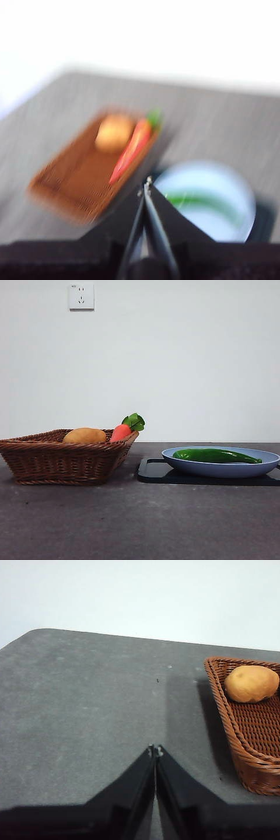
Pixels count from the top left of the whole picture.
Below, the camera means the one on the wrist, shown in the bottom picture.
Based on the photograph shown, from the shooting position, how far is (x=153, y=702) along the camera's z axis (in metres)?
0.437

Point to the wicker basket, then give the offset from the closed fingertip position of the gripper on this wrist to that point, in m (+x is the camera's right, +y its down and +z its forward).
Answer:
(268, 764), offset (0.106, 0.028, 0.109)

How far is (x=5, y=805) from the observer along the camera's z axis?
0.828 ft

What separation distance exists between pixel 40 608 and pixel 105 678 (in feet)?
1.159

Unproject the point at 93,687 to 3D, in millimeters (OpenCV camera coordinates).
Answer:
(-81, -22, 465)

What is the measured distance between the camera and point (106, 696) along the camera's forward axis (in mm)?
442

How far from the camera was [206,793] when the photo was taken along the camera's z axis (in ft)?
0.272

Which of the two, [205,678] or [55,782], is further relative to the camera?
[205,678]

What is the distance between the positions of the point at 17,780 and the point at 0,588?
0.600m

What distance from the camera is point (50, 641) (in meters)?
0.657

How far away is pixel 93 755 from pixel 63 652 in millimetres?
347

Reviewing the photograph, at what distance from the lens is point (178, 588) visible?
2.208 feet

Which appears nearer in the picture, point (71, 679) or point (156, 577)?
point (71, 679)

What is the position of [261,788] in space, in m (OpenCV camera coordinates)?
(0.127, 0.093, 0.272)

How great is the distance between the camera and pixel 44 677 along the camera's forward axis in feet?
1.580

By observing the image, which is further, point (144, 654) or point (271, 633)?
point (271, 633)

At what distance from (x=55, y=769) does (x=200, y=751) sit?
0.574 feet

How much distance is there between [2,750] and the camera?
31.4 centimetres
